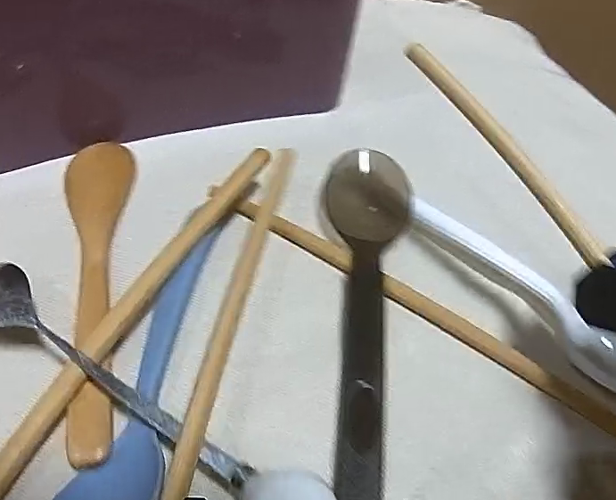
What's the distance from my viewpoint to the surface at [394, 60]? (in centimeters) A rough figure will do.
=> 32
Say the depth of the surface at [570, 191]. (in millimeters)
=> 246
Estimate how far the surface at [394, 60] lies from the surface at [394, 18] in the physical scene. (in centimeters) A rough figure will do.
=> 6
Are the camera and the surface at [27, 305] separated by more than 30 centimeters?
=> No.
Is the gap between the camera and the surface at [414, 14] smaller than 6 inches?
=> No.
